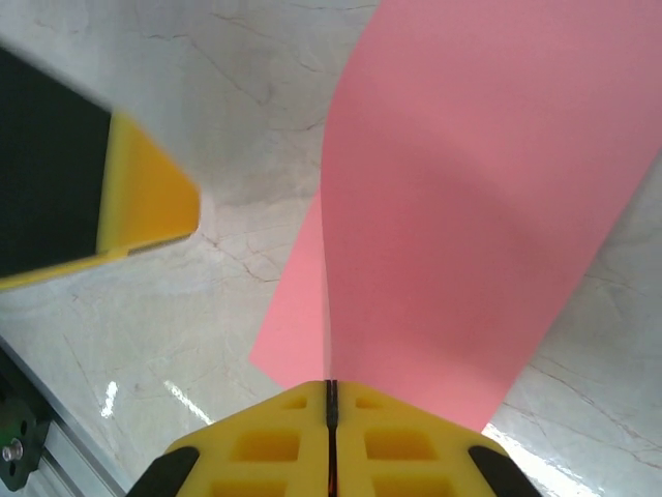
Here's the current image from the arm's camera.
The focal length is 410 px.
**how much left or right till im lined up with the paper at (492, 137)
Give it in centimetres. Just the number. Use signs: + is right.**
5.3

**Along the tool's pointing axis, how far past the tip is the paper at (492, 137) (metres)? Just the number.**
0.069

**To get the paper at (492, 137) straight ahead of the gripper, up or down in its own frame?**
up

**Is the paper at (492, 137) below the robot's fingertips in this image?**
no

